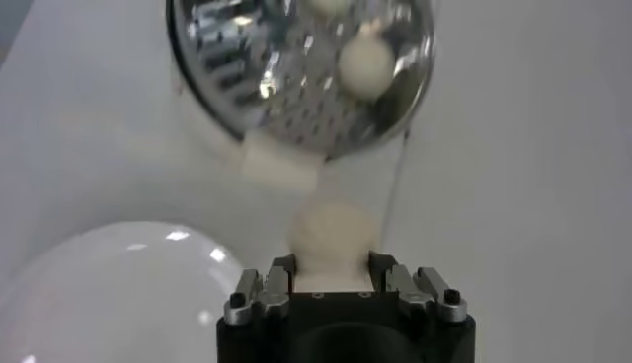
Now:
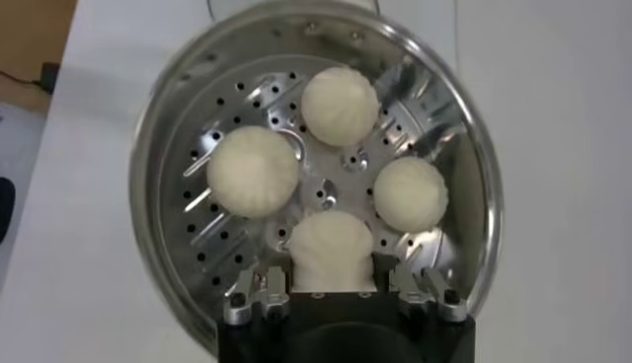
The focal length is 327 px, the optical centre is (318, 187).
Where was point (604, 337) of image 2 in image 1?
[481, 255]
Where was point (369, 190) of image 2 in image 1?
[336, 55]
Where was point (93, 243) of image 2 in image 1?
[93, 45]
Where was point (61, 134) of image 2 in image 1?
out of view
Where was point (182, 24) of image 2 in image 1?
out of view
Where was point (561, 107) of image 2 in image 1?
[502, 77]
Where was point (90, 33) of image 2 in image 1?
out of view
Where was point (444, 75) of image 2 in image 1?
out of view
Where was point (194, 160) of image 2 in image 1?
out of view
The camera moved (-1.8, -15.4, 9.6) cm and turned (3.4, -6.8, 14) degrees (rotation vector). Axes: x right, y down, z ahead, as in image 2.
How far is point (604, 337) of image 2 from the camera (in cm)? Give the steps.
Same point in image 1: (481, 255)
Lens distortion: small
With the camera's turn undone = (481, 255) rotated by (-3.4, 6.8, -14) degrees = (550, 231)
Shift in y = 231 - 337 = -106 px
Pixels from centre = 231 - 187 = 44 px
Depth = (focal length * move down - pixels from centre * move ahead) / shift = (327 * (-15.4) - 44 * 9.6) / (-106) = (-5035.8 - 422.4) / (-106) = -5458.2 / (-106) = 51.5 cm
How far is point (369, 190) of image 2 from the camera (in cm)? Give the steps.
Same point in image 1: (336, 55)
Lens distortion: small
With the camera's turn undone = (336, 55) rotated by (-3.4, 6.8, -14) degrees = (344, 71)
Shift in y = 71 - 190 = -119 px
Pixels from centre = 71 - 187 = -116 px
Depth = (focal length * move down - pixels from centre * move ahead) / shift = (327 * (-15.4) - (-116) * 9.6) / (-119) = (-5035.8 - (-1113.6)) / (-119) = -3922.2 / (-119) = 33.0 cm
